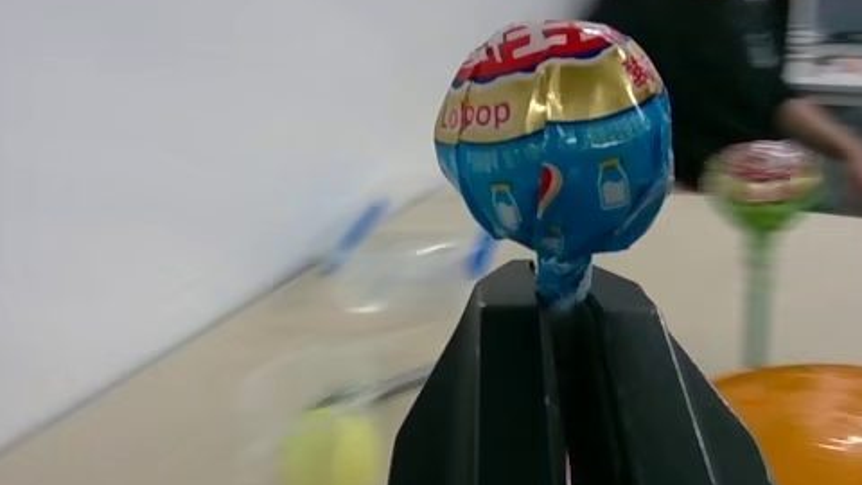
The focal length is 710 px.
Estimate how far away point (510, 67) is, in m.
0.087
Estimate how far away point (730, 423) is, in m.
0.068
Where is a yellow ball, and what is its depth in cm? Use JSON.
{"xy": [329, 460], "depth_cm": 40.6}
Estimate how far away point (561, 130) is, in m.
0.081
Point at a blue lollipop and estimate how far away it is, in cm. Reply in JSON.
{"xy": [552, 126], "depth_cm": 8.1}
